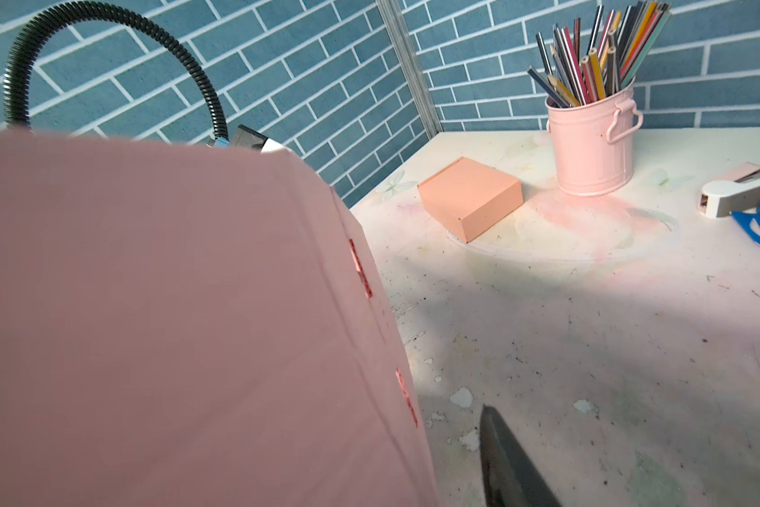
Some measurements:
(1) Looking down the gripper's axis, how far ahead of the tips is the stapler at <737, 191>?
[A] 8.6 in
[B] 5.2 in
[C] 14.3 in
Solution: [A] 8.6 in
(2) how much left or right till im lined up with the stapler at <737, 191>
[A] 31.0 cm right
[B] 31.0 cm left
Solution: [A] 31.0 cm right
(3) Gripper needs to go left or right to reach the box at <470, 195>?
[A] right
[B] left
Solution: [A] right
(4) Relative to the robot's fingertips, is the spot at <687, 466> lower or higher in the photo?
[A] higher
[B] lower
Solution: [B] lower
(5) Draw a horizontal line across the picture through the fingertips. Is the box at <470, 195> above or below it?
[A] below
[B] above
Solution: [B] above
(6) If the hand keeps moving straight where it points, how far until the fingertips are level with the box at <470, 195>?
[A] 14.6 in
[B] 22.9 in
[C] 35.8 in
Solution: [A] 14.6 in
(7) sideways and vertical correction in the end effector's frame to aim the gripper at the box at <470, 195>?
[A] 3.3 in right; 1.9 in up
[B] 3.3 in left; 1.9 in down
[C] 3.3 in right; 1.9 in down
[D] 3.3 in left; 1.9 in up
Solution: [C] 3.3 in right; 1.9 in down
